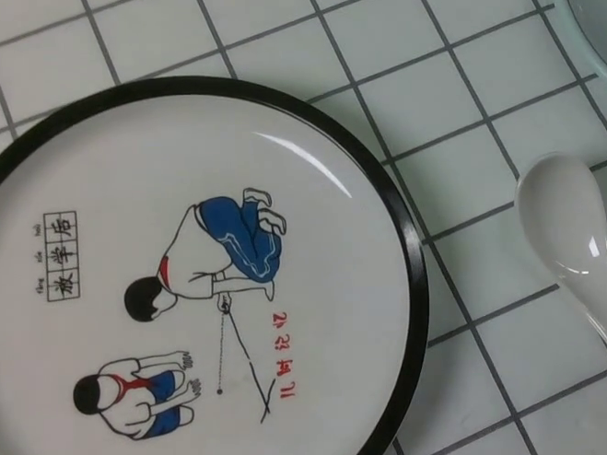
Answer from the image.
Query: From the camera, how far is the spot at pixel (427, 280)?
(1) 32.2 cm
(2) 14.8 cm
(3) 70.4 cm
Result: (1) 32.2 cm
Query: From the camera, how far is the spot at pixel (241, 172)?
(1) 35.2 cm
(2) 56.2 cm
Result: (1) 35.2 cm
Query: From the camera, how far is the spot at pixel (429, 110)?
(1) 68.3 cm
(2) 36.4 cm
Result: (2) 36.4 cm
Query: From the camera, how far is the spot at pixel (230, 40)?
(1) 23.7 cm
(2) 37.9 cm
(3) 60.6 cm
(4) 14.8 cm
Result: (2) 37.9 cm
